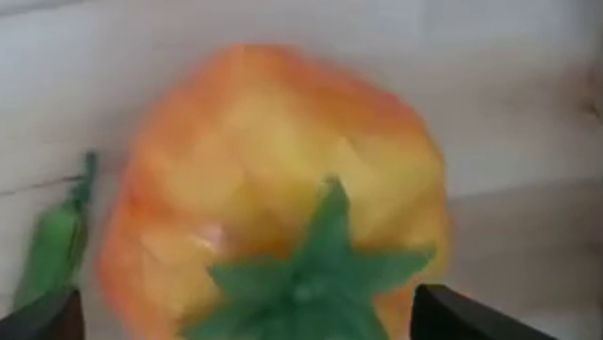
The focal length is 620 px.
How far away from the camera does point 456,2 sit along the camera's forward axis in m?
0.18

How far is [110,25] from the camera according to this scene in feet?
0.53

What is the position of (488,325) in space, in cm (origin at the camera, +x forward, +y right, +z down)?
(9.3, 2.6, 2.2)

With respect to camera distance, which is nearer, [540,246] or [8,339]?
[8,339]

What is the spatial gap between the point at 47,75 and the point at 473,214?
12.7 cm

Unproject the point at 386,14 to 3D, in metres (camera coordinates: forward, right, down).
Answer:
(0.175, 0.022, -0.041)

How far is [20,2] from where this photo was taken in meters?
0.15

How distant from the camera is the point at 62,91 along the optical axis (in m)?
0.16

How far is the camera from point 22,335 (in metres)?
0.08

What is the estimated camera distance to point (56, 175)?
0.17 meters

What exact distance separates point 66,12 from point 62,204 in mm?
52

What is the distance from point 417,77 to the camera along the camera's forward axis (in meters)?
0.18

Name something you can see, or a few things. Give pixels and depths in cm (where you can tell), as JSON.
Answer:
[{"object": "orange-yellow tomato", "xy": [277, 216]}, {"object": "small green chili", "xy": [54, 250], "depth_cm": 16.4}]

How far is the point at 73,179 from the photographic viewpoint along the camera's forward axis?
16.6cm

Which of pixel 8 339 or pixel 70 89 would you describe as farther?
pixel 70 89

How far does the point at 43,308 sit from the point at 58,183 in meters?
0.08

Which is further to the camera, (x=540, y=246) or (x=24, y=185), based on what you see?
(x=540, y=246)
